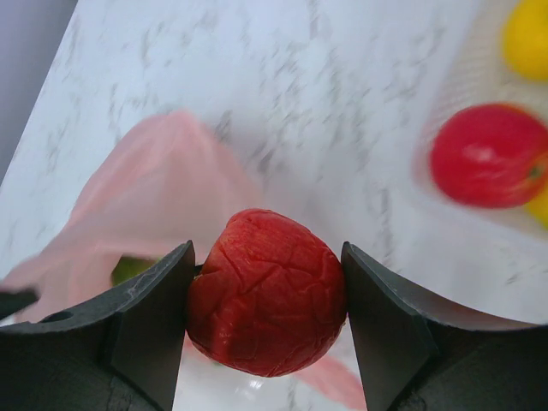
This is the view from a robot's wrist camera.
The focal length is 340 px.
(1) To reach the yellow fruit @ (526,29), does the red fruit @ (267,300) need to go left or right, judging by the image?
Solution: right
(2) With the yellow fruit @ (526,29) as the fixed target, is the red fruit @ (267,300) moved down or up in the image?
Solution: up
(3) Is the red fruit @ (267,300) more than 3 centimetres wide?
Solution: Yes
